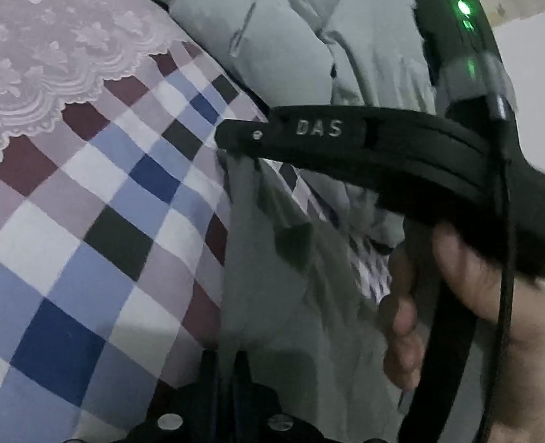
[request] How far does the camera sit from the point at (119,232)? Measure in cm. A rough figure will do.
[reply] 11 centimetres, roughly.
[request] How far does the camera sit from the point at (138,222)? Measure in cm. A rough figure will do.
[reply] 12 centimetres, roughly.
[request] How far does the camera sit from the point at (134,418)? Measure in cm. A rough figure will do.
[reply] 8 centimetres, roughly.
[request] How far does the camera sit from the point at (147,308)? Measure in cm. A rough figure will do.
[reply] 10 centimetres, roughly.
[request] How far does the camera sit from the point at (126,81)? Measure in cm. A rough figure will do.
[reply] 16 centimetres, roughly.
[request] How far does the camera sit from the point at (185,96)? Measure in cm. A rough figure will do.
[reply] 20 centimetres, roughly.
